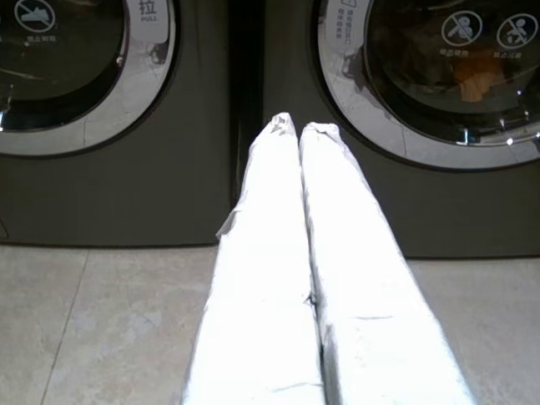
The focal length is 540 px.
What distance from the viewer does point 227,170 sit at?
0.991m

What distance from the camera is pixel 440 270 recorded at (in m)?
1.136

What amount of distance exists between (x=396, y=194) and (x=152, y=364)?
1.753ft

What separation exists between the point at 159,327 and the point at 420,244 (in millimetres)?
532

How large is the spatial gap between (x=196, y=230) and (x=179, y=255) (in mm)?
79

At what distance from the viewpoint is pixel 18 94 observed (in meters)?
0.820

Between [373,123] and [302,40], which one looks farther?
[373,123]

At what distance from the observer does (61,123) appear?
844 mm

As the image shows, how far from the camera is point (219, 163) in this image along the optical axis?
3.163 feet

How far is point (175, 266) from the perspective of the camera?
44.20 inches

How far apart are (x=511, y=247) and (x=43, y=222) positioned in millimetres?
930

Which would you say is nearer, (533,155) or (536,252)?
(533,155)

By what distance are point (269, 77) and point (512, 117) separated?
0.381 metres

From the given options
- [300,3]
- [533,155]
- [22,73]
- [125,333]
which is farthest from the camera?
[125,333]

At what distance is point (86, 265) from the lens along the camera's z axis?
111.5 centimetres

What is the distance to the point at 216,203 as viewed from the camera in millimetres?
1042

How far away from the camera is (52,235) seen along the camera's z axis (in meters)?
1.093

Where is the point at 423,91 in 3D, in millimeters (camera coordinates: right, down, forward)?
(228, -166, 818)

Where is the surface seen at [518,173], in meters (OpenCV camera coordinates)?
(0.420, -0.050, 0.939)

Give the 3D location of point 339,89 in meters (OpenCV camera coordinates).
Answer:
(0.100, -0.165, 0.796)

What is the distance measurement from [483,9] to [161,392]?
0.790 meters

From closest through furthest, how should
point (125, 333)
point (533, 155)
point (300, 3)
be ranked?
point (300, 3) < point (533, 155) < point (125, 333)
